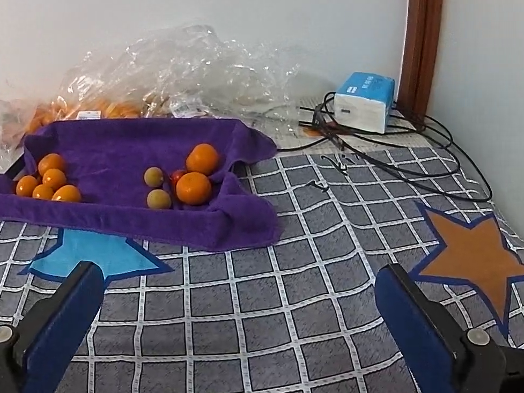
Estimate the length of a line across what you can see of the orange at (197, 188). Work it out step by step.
Real size ≈ 4.0 cm
Edge pixels: (176, 188), (211, 188)
Apparent size = 211 − 176 = 35 px
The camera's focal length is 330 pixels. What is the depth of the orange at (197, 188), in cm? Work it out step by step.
Distance from the camera = focal length × real size / apparent size = 330 × 4.0 / 35 = 37.7 cm
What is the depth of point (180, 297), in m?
0.281
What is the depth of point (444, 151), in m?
0.479
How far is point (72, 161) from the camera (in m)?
0.465
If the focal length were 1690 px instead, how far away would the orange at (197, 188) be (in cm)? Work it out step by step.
Distance from the camera = focal length × real size / apparent size = 1690 × 4.0 / 35 = 193.1 cm
